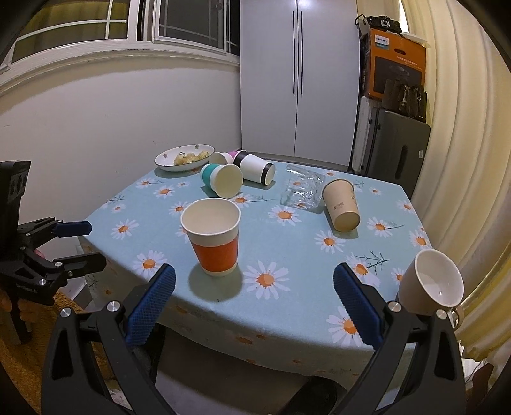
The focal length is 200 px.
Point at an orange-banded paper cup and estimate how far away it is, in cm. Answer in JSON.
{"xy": [210, 222], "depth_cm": 25.9}
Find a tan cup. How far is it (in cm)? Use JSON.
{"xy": [339, 199], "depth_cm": 32.8}
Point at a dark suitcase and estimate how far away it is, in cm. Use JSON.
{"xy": [398, 139], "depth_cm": 85.4}
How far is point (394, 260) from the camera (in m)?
0.27
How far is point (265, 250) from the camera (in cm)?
30.5
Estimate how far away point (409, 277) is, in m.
0.18
